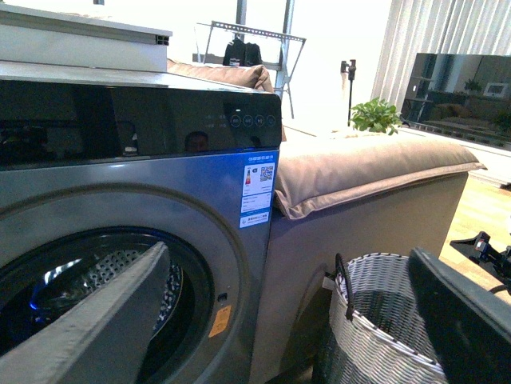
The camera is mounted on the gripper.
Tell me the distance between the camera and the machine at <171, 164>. 0.416m
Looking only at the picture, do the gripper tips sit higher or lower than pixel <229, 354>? higher
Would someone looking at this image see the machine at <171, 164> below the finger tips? no
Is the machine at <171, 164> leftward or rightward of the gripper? left
